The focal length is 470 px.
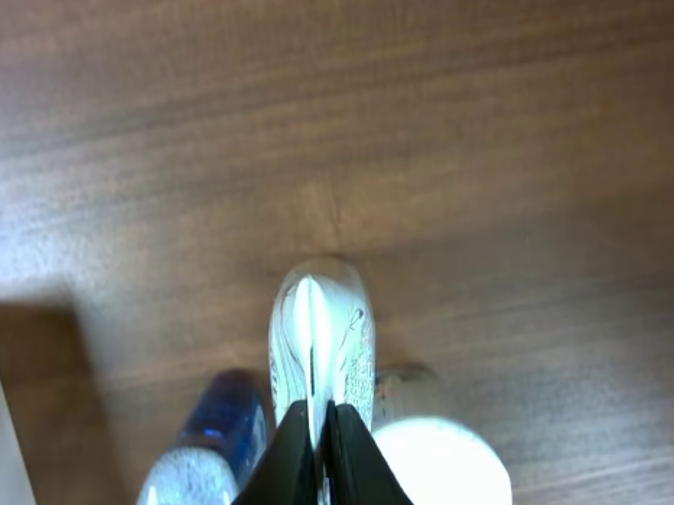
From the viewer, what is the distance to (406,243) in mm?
284

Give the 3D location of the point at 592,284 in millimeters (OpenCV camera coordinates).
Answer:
(157, 20, 288)

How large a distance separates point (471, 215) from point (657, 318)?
0.440 ft

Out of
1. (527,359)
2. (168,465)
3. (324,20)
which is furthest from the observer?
(527,359)

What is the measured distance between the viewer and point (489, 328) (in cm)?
29.0

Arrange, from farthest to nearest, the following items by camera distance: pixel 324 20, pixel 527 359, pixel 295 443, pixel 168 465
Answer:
pixel 527 359
pixel 324 20
pixel 168 465
pixel 295 443

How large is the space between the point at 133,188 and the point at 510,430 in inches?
10.94

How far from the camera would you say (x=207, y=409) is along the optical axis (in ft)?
0.862

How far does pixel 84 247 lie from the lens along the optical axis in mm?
282

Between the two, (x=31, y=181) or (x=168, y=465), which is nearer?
(x=168, y=465)

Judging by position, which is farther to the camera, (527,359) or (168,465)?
(527,359)

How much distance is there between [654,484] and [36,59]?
0.465 meters

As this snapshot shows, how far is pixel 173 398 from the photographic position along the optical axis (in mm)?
293

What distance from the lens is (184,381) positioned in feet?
0.958

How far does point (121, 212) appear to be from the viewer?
0.919ft

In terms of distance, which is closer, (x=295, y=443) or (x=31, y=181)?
(x=295, y=443)

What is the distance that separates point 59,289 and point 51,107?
10.9cm

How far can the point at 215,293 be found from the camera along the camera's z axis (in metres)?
0.286

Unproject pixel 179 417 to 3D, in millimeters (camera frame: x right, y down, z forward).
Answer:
(-100, 105, 295)

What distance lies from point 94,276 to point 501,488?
253mm

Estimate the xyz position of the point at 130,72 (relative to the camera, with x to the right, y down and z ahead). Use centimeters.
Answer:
(-12.1, -10.5, 27.1)

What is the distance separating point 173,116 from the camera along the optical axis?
0.900ft

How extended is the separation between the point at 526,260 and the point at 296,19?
0.647 feet
